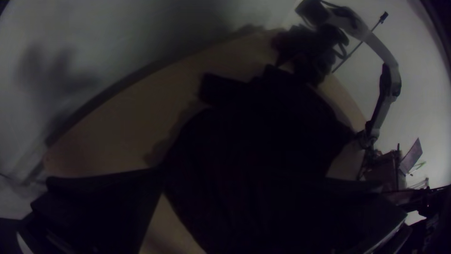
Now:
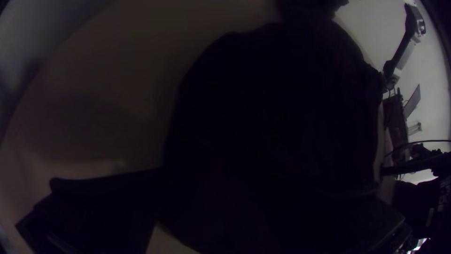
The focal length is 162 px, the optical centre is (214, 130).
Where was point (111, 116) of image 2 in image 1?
[151, 132]
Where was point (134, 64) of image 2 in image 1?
[166, 113]
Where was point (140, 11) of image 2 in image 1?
[173, 82]
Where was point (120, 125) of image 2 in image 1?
[154, 137]
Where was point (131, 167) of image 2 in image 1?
[154, 154]
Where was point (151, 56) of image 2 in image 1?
[174, 111]
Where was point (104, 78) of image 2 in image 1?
[151, 115]
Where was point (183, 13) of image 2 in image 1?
[194, 88]
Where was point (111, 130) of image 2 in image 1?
[150, 137]
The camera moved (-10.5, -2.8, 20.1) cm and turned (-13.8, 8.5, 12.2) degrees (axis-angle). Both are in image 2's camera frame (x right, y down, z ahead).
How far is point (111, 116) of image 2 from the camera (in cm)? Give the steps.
In image 1: (151, 132)
Lens distortion: too large to triangulate
Depth: about 13.5 cm
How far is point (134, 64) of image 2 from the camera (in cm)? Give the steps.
In image 1: (166, 113)
Lens distortion: too large to triangulate
Depth: about 15.2 cm
